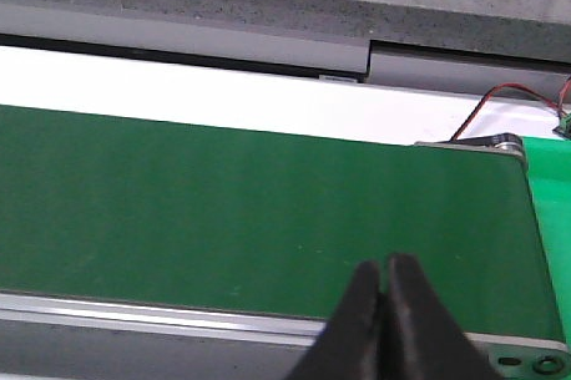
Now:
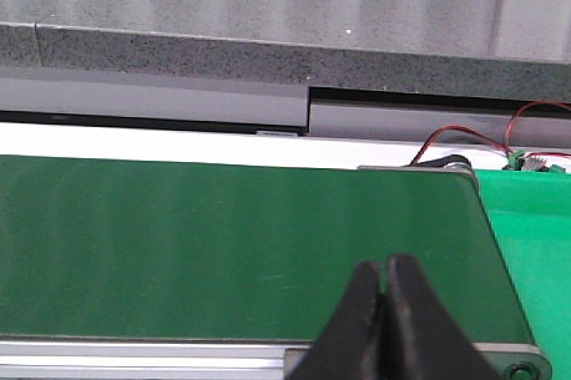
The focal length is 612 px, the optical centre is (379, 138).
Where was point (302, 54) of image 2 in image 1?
[366, 9]
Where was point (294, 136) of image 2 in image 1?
[354, 82]
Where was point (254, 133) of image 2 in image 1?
[317, 78]
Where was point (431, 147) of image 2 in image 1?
[487, 105]
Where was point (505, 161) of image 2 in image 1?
[556, 121]
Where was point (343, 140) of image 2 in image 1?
[400, 89]
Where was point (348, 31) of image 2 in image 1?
out of view
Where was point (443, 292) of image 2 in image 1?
[487, 281]
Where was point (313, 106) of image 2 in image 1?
[374, 55]
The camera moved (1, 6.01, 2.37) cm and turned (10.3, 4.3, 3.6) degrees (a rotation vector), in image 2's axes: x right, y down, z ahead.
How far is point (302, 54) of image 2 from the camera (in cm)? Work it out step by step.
Same point in image 1: (366, 9)
Lens distortion: small
Without the rotation = (366, 9) rotated by (-10.3, -4.3, -3.6) degrees = (316, 123)
Shift in y = 123 - 54 = 69 px
Pixels from centre = 123 - 138 = -15 px
Depth = (focal length · move down - pixels from centre · move ahead) / shift = (612 · 6.01 - (-15) · 2.37) / 69 = (3678.12 - (-35.55)) / 69 = 3713.67 / 69 = 53.8 cm
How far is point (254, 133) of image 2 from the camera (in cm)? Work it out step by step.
Same point in image 1: (317, 78)
Lens distortion: small
Without the rotation = (317, 78) rotated by (-10.3, -4.3, -3.6) degrees = (270, 194)
Shift in y = 194 - 133 = 61 px
Pixels from centre = 194 - 138 = 56 px
Depth = (focal length · move down - pixels from centre · move ahead) / shift = (612 · 6.01 - 56 · 2.37) / 61 = (3678.12 - 132.72) / 61 = 3545.4 / 61 = 58.1 cm
